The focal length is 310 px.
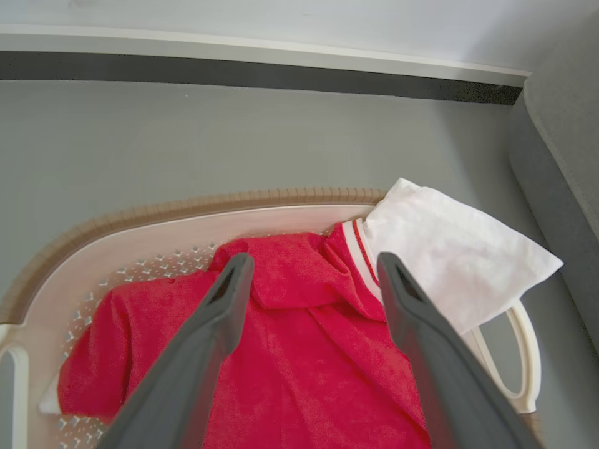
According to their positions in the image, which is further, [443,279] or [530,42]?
[530,42]

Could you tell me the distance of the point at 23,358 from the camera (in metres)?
0.161

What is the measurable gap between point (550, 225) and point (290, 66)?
40.3 centimetres

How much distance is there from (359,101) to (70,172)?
393 millimetres

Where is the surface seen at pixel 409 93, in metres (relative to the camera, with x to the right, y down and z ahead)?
(0.183, -0.219, 0.502)

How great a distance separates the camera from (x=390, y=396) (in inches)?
8.47

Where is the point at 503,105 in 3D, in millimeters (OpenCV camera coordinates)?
(376, -219, 543)

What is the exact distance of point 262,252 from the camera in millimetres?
217

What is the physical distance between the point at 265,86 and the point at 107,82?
202 millimetres

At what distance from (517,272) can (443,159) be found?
309 millimetres

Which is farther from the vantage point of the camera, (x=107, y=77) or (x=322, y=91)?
(x=322, y=91)

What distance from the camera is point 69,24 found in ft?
1.014

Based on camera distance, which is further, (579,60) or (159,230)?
(579,60)

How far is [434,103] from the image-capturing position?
51.1 cm

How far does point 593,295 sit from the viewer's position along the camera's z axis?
338 millimetres

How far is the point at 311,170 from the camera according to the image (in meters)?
0.398

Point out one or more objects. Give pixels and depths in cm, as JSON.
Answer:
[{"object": "clothing", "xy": [294, 349], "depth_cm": 22.1}, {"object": "basket", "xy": [95, 249], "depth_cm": 18.1}]

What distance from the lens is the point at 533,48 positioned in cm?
48.9
